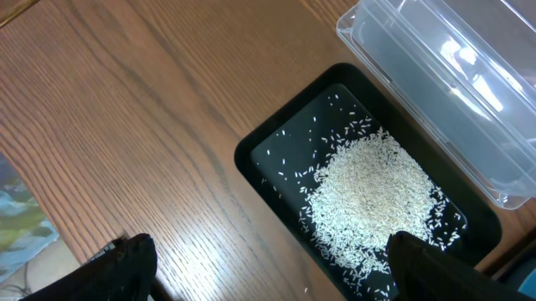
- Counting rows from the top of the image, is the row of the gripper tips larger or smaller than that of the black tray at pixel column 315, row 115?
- larger
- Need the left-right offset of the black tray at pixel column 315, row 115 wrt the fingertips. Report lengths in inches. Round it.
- right 2 in
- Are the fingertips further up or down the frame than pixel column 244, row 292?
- up
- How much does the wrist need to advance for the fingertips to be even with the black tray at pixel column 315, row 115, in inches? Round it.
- approx. 11 in
